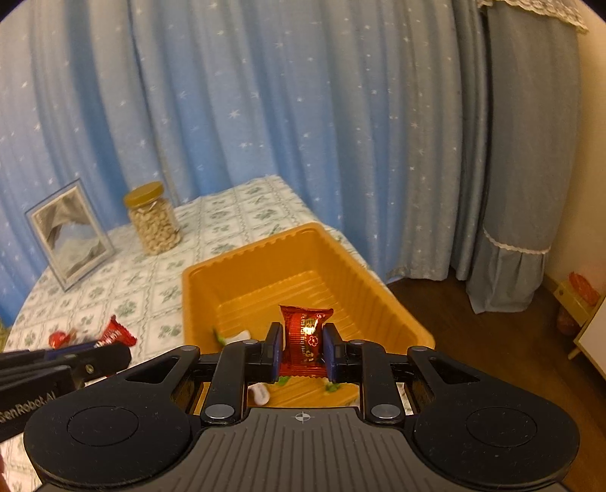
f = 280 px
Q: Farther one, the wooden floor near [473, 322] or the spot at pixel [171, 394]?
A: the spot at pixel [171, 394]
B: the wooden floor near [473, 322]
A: B
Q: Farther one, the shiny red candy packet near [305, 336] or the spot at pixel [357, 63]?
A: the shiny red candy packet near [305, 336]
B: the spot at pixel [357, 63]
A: B
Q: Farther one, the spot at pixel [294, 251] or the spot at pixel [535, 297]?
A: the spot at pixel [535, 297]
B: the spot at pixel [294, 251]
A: A
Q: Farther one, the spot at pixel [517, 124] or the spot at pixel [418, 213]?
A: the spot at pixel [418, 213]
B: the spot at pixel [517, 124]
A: A
